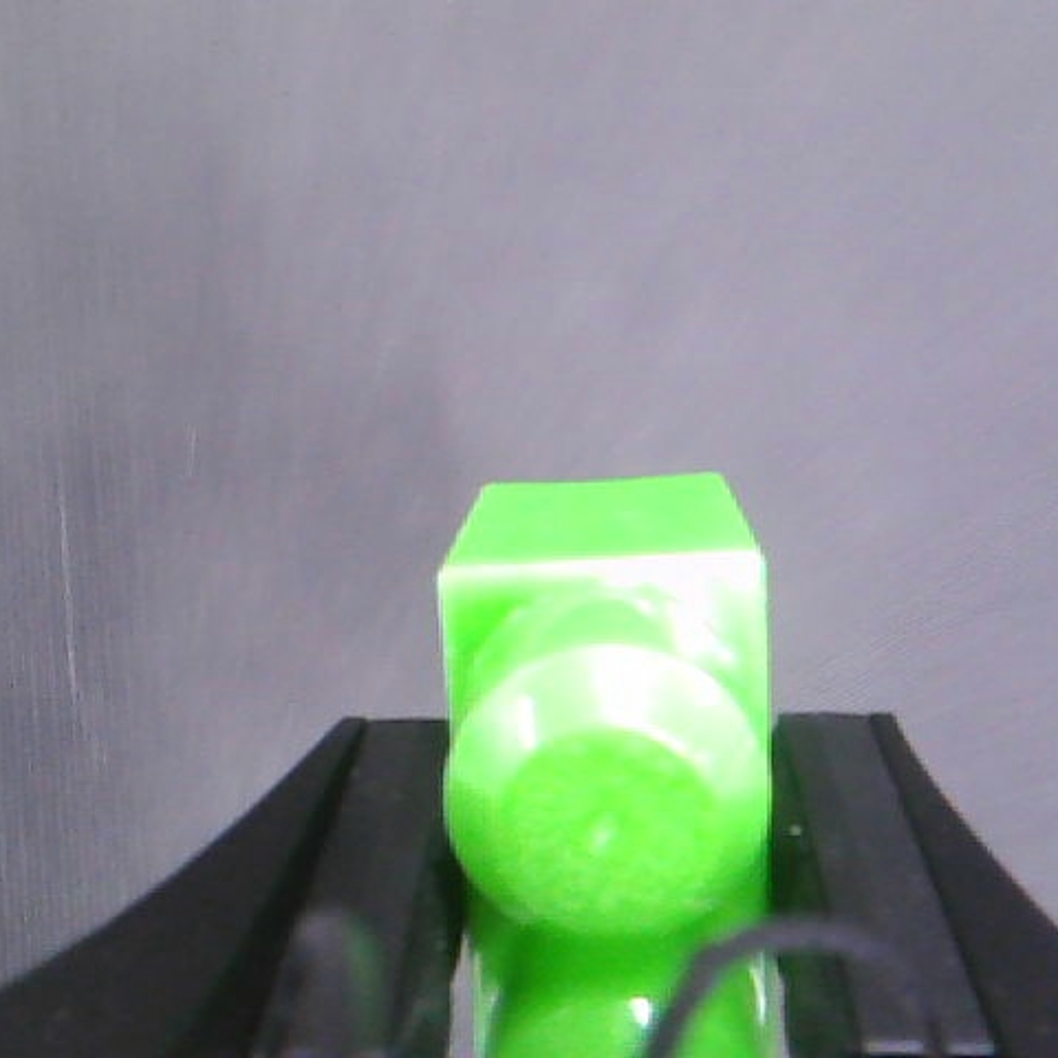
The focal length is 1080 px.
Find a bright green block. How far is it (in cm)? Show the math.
Pixel: (607, 787)
Opposite edges: (447, 772), (769, 762)
Apparent size = sqrt((769 - 447)^2 + (772 - 762)^2) = 322 px
Real size: about 2.7 cm
Depth = focal length * real size / apparent size = 1080 * 2.7 / 322 = 9.1 cm
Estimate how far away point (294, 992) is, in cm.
7.5
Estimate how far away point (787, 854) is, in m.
0.092
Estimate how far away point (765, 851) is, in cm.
9.6
